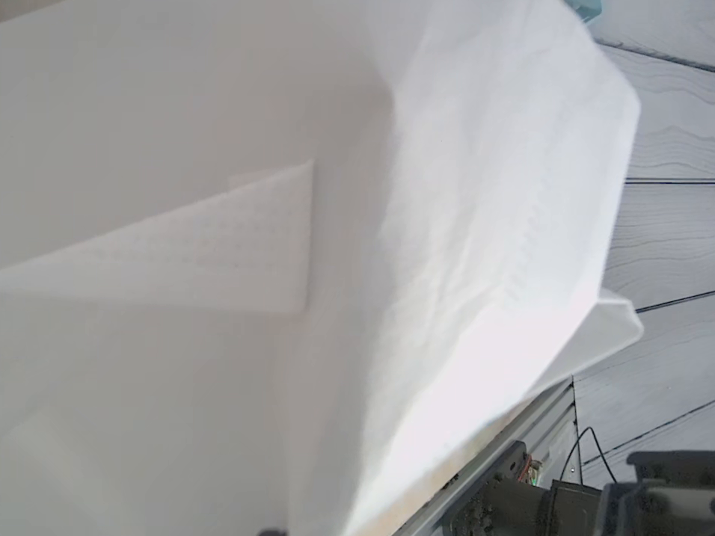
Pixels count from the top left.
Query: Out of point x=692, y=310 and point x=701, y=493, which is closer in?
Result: Point x=701, y=493.
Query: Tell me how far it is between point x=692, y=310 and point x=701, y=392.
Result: 12.1 cm.
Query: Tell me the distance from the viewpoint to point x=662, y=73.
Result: 73.0 cm.
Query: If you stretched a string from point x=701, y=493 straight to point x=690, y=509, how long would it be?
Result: 0.8 cm.
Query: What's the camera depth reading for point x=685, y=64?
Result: 71.7 cm.
